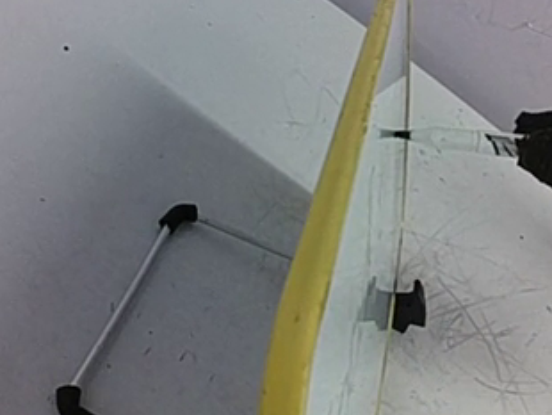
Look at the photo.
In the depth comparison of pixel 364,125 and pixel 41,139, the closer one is pixel 364,125.
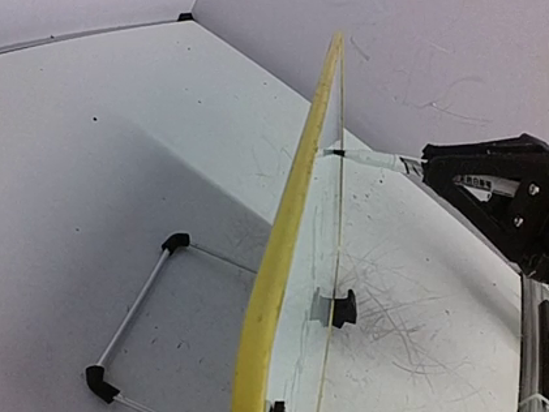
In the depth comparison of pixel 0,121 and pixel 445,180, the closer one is pixel 445,180.
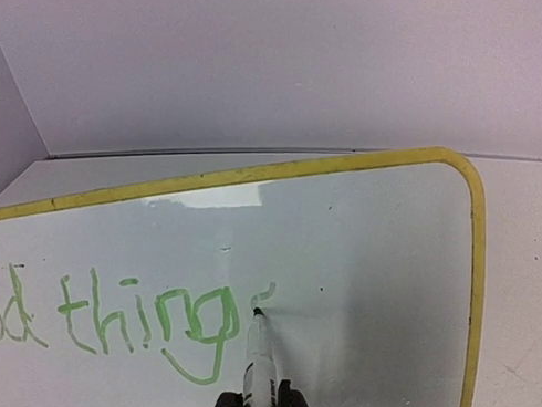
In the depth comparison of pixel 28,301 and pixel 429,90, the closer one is pixel 28,301.
